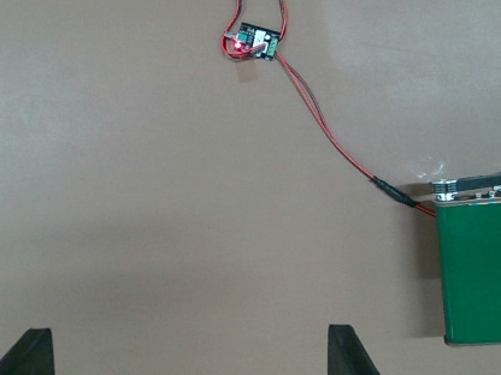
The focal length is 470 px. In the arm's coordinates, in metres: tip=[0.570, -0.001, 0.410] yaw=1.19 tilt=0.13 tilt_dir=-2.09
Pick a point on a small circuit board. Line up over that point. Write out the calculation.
Small circuit board: pixel (252, 45)
Where the gripper would land: (257, 187)
Error right in the image ≈ -0.004 m
Error up in the image ≈ 0.173 m
Image right, in the arm's axes = (cos(yaw), sin(yaw)) = (cos(1.19), sin(1.19)) = (0.372, 0.928)
Image up, in the arm's axes = (-sin(yaw), cos(yaw)) = (-0.928, 0.372)
Move = error right · image right + error up · image up = -0.004 · (0.372, 0.928) + 0.173 · (-0.928, 0.372) = (-0.162, 0.061) m
New position = tip + move = (0.570, -0.001) + (-0.162, 0.061) = (0.408, 0.060) m
Distance to move = √((-0.162)² + 0.061²) = 0.173 m
Lined up before the move (within 0.02 m)? 0.173 ≥ 0.02, so no
